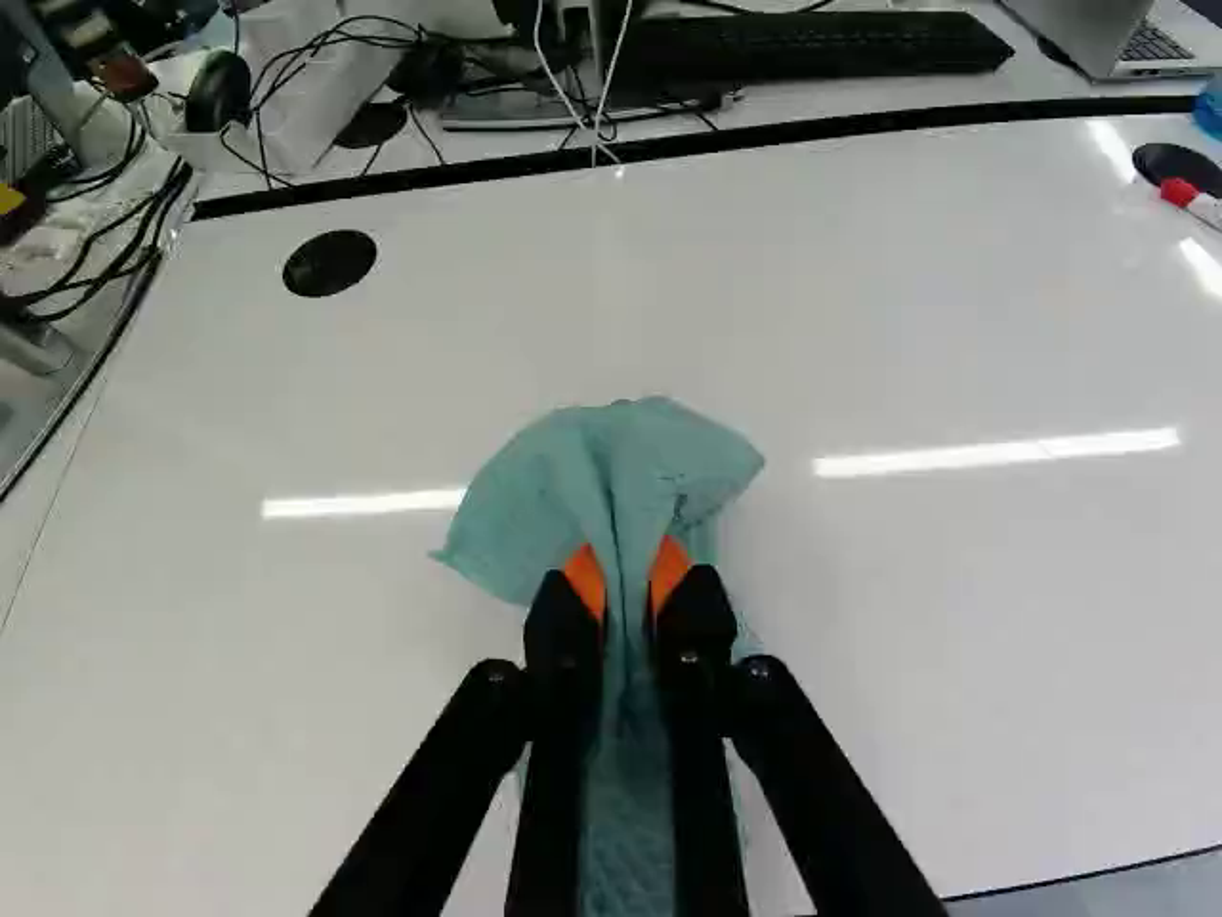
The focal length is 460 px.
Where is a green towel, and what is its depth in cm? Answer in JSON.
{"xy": [617, 476], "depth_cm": 16.2}
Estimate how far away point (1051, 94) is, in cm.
46.8
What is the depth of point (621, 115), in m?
0.482
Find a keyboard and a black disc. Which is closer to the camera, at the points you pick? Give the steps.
Keyboard: at (753, 46), depth ≈ 48.0 cm
Black disc: at (333, 262), depth ≈ 43.1 cm
Depths: 43.1 < 48.0
Closer to the camera: black disc
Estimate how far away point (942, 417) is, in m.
0.320
